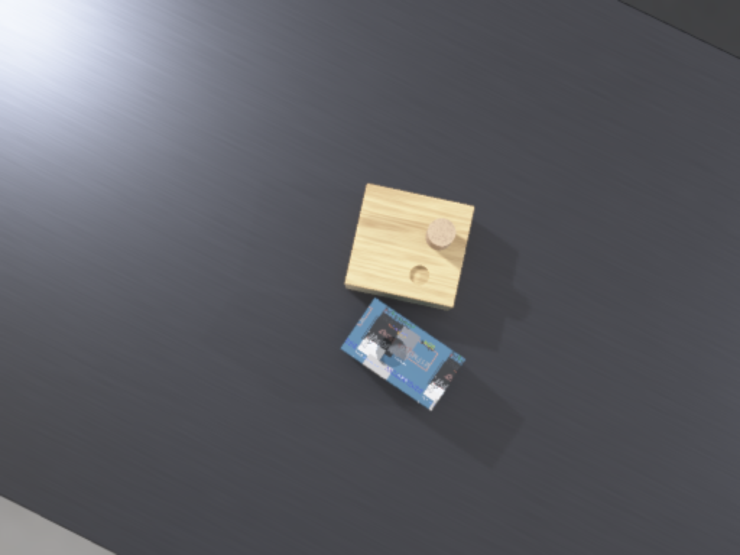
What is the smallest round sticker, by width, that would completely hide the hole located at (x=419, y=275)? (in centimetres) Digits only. 1.5
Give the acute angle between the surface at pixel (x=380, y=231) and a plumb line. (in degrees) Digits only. 90
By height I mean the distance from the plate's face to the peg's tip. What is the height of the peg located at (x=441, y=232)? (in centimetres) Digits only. 3.2
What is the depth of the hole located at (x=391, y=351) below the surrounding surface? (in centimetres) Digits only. 0.9
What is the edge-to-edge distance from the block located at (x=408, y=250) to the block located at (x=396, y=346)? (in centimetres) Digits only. 0.7
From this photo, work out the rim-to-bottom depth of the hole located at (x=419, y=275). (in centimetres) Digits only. 0.5
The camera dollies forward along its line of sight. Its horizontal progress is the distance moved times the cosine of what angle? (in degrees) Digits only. 86
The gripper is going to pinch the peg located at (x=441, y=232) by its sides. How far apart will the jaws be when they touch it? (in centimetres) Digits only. 2.1
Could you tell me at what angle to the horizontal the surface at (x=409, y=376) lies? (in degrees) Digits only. 0
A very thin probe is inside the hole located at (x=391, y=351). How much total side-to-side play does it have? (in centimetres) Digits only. 2.3
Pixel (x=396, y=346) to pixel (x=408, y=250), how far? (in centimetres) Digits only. 7.4
